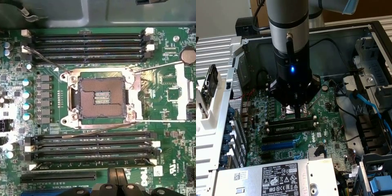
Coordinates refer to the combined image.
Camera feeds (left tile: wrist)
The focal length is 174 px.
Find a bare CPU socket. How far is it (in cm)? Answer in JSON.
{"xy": [102, 98], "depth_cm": 22.0}
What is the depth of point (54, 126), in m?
0.22
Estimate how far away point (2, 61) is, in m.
0.22
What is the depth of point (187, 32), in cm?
22.9
